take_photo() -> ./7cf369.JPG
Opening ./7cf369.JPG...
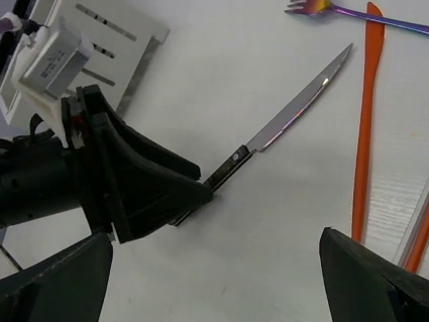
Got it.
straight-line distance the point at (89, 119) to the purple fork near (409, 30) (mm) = 229
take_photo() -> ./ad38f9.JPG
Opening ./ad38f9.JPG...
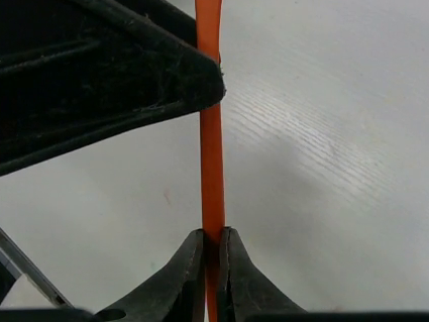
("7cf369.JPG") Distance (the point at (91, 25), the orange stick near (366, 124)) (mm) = 336
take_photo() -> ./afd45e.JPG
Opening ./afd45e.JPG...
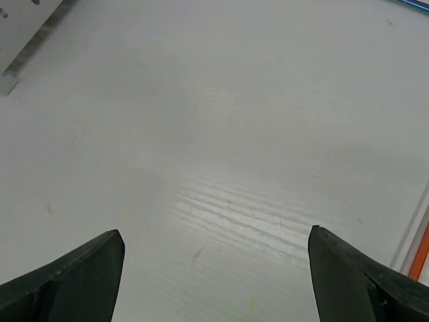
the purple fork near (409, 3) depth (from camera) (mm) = 299
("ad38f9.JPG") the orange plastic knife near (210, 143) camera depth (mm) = 134
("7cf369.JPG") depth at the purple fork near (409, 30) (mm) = 277
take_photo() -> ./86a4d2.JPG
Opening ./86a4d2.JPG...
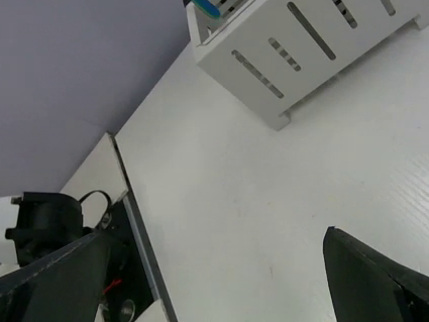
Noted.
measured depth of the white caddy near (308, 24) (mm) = 349
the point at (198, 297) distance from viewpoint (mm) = 416
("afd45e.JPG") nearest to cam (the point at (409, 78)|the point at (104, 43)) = point at (409, 78)
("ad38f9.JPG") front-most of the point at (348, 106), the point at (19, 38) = point at (19, 38)
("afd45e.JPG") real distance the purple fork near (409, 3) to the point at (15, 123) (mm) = 370
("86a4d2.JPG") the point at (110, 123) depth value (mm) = 753
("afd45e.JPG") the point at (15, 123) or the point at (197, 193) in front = point at (197, 193)
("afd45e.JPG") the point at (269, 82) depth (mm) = 320
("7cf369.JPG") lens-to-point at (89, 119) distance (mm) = 274
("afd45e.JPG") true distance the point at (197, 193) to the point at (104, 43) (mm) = 196
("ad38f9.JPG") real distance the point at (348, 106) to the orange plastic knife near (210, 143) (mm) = 174
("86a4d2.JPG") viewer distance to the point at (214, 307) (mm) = 395
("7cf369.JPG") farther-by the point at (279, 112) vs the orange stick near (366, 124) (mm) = 67
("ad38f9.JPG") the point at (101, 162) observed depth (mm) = 344
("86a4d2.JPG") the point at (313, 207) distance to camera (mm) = 364
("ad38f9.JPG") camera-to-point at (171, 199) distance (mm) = 313
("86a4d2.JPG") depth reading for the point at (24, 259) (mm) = 438
